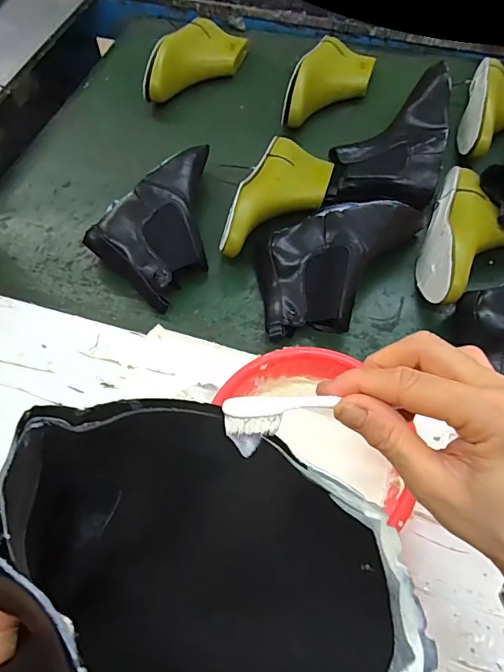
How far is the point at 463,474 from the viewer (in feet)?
0.744

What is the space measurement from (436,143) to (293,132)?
0.793ft

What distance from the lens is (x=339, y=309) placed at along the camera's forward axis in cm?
55.0

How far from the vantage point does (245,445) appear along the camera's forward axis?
0.760 feet

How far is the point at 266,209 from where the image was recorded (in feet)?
2.082

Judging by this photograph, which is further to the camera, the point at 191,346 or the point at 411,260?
the point at 411,260

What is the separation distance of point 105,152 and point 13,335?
375 mm

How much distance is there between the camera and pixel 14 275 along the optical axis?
649 mm

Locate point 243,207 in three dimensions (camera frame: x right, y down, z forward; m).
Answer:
(-0.011, -0.171, 0.613)

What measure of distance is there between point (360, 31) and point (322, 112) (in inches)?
8.62

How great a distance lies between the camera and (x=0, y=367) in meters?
0.535

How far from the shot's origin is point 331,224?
0.582 meters

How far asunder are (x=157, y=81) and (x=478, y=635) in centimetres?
87.4

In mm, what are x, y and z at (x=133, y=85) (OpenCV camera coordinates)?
(-222, -467, 860)

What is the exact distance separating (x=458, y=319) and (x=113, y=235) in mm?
451

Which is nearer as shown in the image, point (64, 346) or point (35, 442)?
point (35, 442)

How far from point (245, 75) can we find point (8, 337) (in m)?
0.659

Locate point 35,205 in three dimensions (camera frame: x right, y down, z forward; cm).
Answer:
(-33.5, -20.2, 71.1)

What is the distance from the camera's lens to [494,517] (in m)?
0.216

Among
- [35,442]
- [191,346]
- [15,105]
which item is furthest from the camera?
[15,105]

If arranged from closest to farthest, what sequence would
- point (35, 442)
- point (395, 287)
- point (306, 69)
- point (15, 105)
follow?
1. point (35, 442)
2. point (395, 287)
3. point (306, 69)
4. point (15, 105)

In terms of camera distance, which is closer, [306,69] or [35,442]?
[35,442]

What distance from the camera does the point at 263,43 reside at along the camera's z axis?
3.044 ft
